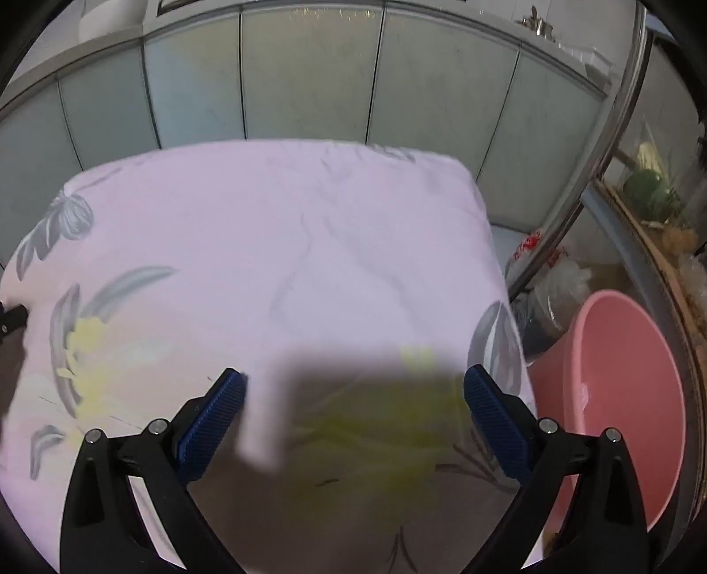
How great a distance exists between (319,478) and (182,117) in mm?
1058

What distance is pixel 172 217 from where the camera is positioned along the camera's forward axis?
0.554 feet

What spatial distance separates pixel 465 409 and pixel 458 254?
0.094 meters

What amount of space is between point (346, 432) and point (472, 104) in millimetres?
872

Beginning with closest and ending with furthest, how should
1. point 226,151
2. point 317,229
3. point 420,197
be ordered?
1. point 317,229
2. point 420,197
3. point 226,151

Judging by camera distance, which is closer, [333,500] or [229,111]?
[333,500]

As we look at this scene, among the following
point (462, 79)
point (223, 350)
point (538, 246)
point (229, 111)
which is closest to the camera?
point (223, 350)

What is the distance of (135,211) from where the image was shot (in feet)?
0.560

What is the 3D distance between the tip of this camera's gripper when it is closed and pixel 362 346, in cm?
1.0

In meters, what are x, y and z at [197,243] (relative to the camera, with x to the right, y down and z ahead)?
(-0.104, -0.032, 0.157)

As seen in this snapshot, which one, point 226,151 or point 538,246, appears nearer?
point 226,151

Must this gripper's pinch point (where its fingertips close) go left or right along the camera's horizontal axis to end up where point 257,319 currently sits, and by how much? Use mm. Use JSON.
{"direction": "left", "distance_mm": 50}

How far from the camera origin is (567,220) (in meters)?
0.378

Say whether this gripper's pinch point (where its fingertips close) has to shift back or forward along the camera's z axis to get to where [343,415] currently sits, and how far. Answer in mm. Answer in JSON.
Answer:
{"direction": "back", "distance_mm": 20}

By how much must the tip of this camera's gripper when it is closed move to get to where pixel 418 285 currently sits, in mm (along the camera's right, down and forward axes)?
(35, -40, 21)

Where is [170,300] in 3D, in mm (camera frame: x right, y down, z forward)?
(-103, 5, 128)

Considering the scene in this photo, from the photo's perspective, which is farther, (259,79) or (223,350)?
(259,79)

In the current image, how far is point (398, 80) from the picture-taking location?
586 millimetres

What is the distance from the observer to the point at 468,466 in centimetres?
9.6

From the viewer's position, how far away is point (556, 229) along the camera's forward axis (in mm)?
404

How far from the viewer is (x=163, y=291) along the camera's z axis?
13.0 cm

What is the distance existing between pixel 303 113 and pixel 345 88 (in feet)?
0.489

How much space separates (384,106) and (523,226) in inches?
29.06

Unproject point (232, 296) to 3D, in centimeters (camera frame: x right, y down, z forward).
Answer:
(-6.6, 0.2, 13.8)

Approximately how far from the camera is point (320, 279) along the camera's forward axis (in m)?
0.150

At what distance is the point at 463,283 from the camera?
0.491 feet

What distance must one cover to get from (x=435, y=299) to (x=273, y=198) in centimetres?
13.3
